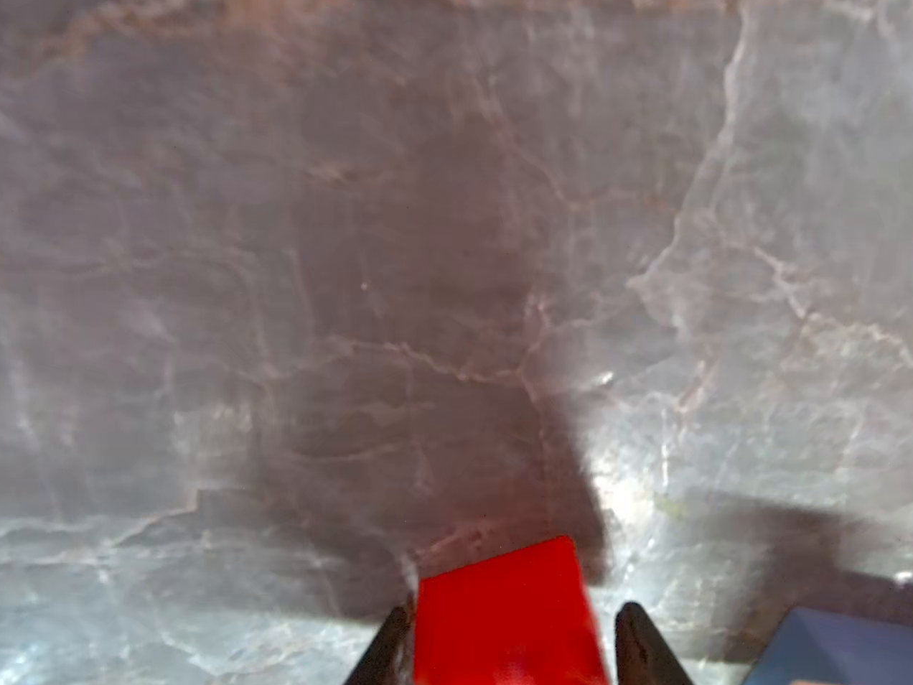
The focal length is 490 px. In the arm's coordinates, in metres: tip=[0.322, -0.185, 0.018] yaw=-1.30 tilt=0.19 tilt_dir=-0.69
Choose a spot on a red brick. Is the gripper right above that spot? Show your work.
Red brick: pixel (509, 644)
Where the gripper would land: (516, 631)
Error right in the image ≈ -0.002 m
Error up in the image ≈ 0.007 m, after correcting for the viewing angle (in raw pixels, the point is below the landing spot)
Image right, in the arm's axes = (cos(yaw), sin(yaw)) = (cos(-1.30), sin(-1.30)) = (0.267, -0.964)
Image up, in the arm's axes = (-sin(yaw), cos(yaw)) = (0.964, 0.267)
Move = error right × image right + error up × image up = -0.002 × (0.267, -0.964) + 0.007 × (0.964, 0.267) = (0.006, 0.004) m
Target = tip + move = (0.322, -0.185) + (0.006, 0.004) = (0.328, -0.181) m
Length of the move = √(0.006² + 0.004²) = 0.007 m
Lined up (within 0.02 m)? 0.007 < 0.02, so yes
